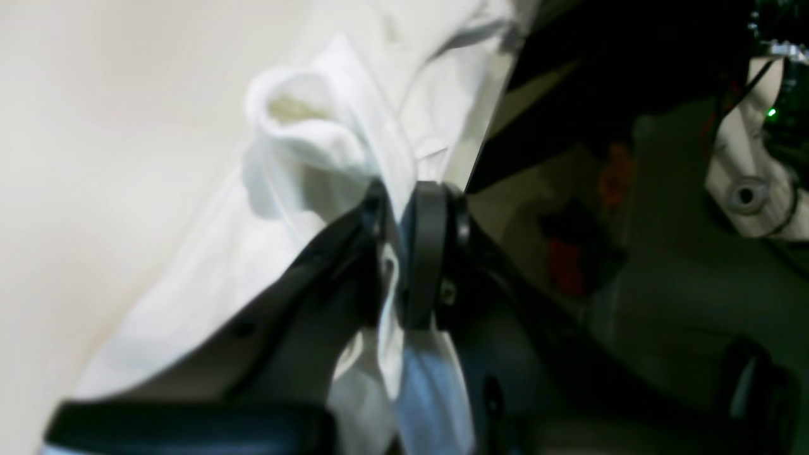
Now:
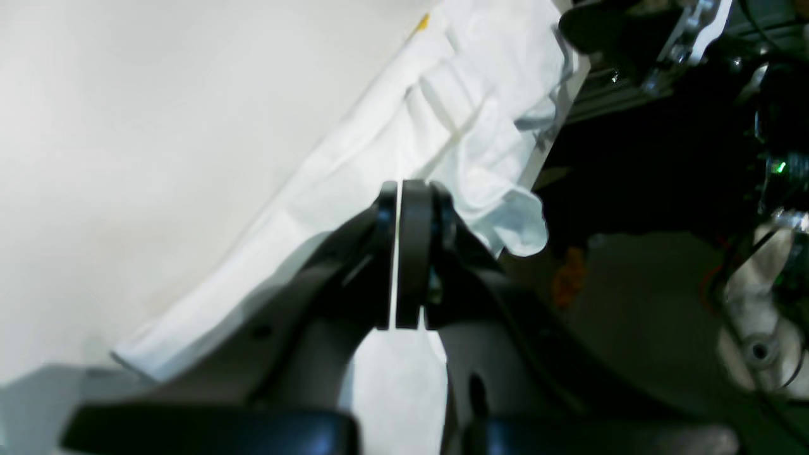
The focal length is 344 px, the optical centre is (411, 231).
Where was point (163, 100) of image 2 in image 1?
[78, 143]
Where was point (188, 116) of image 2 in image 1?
[105, 149]
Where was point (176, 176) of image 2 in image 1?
[113, 203]
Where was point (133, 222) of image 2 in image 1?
[92, 250]
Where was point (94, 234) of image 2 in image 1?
[65, 268]
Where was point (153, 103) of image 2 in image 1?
[71, 149]
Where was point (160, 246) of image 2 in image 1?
[121, 262]
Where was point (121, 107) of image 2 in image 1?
[46, 160]
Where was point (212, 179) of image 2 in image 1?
[145, 196]
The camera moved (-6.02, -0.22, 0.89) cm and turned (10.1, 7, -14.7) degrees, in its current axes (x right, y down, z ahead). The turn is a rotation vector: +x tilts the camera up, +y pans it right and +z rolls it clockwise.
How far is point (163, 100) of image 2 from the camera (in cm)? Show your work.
In image 1: (78, 143)
Lens distortion: small
Corrected for the turn = (78, 143) rotated by (-10.1, -7, 14.7) degrees = (38, 105)
Shift in x = 38 − 163 = -125 px
Pixels from centre = 38 − 411 = -373 px
Depth = (focal length × move right − pixels from centre × move ahead) ÷ shift = (344 × (-6.02) − (-373) × 0.89) ÷ (-125) = (-2070.88 − (-331.97)) ÷ (-125) = -1738.91 ÷ (-125) = 13.9 cm
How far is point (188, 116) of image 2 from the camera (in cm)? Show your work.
In image 1: (105, 149)
Lens distortion: small
Corrected for the turn = (105, 149) rotated by (-10.1, -7, 14.7) degrees = (66, 120)
Shift in x = 66 − 188 = -122 px
Pixels from centre = 66 − 411 = -345 px
Depth = (focal length × move right − pixels from centre × move ahead) ÷ shift = (344 × (-6.02) − (-345) × 0.89) ÷ (-122) = (-2070.88 − (-307.05)) ÷ (-122) = -1763.83 ÷ (-122) = 14.5 cm
